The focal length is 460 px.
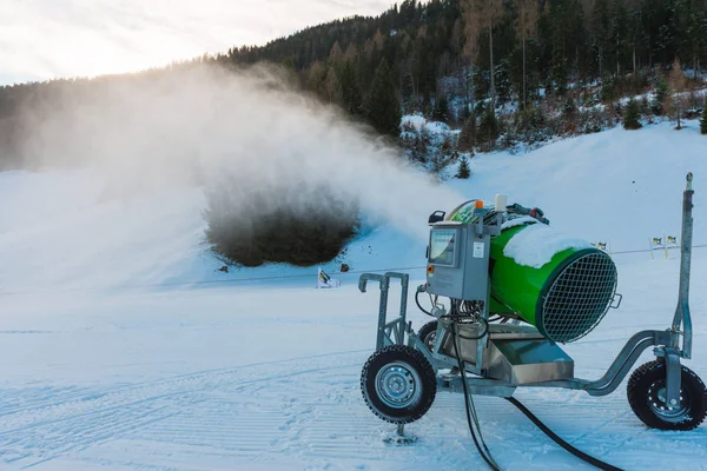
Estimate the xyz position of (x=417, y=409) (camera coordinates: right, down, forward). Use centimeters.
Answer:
(53, 142, 375)

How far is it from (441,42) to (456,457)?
59991 mm

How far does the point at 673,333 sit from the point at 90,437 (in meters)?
5.03

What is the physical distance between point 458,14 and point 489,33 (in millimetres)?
27530

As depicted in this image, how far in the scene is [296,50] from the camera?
249 feet

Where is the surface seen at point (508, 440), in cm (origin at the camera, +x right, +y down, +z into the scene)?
(128, 169, 376)

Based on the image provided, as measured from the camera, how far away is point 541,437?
381 cm

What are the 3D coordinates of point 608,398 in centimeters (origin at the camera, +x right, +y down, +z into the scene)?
(255, 163, 456)

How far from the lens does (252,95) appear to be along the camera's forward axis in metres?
23.5

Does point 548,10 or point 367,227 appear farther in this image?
point 548,10

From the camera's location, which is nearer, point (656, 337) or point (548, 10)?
point (656, 337)

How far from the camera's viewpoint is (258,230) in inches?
696

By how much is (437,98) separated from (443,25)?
2413 cm

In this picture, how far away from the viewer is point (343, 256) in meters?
19.0

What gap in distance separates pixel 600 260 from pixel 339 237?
15.7 meters

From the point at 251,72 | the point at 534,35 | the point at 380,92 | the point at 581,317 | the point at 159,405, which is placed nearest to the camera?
the point at 581,317

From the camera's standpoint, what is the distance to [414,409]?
376 centimetres

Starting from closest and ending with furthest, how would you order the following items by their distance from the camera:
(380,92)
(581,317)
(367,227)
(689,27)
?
(581,317)
(367,227)
(380,92)
(689,27)

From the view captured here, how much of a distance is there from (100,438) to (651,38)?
180 ft

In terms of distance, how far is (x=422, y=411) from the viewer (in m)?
3.75

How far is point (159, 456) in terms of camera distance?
366cm

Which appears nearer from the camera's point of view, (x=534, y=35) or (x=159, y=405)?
(x=159, y=405)

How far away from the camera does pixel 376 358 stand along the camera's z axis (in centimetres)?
393
